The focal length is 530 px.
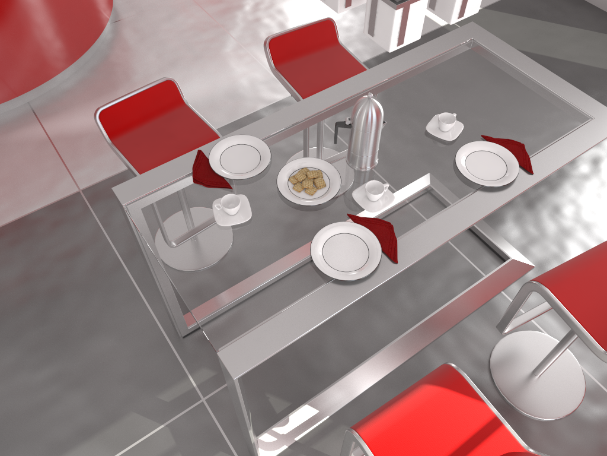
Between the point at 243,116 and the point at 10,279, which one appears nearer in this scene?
the point at 10,279

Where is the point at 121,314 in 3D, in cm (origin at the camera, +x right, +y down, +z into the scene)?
(-90, 42, 258)

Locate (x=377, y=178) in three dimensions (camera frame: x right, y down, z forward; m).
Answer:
(0.25, -0.17, 1.78)

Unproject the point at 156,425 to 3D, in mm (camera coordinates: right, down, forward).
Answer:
(-635, 850, 2266)

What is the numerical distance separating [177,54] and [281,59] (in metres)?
1.57

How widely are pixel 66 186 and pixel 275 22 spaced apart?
2.04 metres

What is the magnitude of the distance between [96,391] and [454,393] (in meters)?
1.60

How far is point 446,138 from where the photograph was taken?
187cm

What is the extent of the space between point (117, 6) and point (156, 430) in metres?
3.40

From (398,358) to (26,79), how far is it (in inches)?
113

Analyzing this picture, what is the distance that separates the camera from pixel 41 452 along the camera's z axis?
2200mm

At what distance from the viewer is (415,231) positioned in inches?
64.7

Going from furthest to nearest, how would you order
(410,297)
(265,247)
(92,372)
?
(410,297)
(92,372)
(265,247)

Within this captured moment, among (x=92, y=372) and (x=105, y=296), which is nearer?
(x=92, y=372)

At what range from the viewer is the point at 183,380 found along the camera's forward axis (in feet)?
7.82

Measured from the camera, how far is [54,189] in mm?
3062

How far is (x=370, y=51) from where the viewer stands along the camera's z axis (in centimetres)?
386

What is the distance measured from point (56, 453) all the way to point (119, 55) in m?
2.75

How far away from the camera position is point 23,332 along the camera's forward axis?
8.29ft

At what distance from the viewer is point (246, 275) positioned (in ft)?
5.08

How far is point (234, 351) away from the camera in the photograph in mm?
1407

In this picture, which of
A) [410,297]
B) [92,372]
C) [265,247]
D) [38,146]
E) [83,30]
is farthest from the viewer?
[83,30]

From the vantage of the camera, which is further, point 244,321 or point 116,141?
point 116,141
